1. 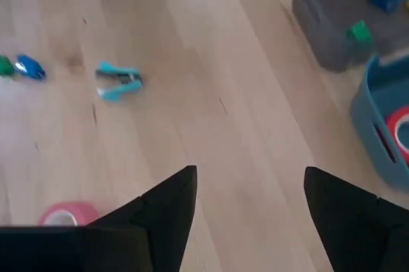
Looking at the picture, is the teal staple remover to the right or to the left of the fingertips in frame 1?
left
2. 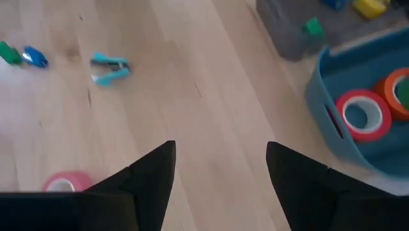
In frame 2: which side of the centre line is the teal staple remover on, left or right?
left
